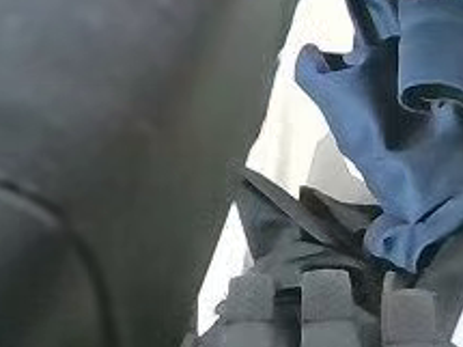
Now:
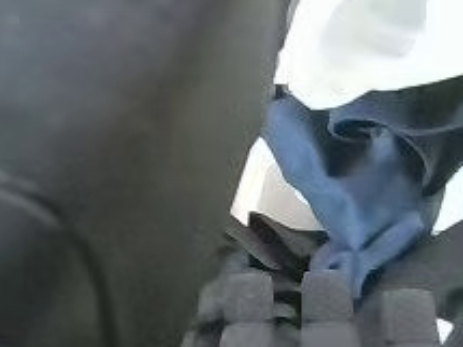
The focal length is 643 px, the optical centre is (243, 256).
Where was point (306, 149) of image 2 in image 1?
[365, 121]
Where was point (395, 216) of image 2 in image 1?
[452, 190]
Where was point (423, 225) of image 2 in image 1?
out of view
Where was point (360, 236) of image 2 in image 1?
[417, 209]
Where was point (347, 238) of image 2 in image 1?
[404, 211]
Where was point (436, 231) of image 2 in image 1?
out of view
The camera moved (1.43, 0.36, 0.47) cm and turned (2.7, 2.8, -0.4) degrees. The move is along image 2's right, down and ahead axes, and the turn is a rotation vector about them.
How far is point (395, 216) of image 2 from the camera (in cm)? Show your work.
Match in image 1: (452, 190)
Lens distortion: small
With the camera's turn undone = (452, 190) rotated by (-2.7, -2.8, 0.4) degrees = (417, 223)
Disparity in x = 417 - 395 = 22 px
Pixels from centre = 417 - 243 = 174 px
Depth = (focal length * move right - pixels from centre * move ahead) / disparity = (643 * 1.43 - 174 * 0.47) / 22 = (919.49 - 81.78) / 22 = 837.71 / 22 = 38.1 cm
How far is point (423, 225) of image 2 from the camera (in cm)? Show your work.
Match in image 1: out of view, so can't triangulate
Depth: about 37.6 cm
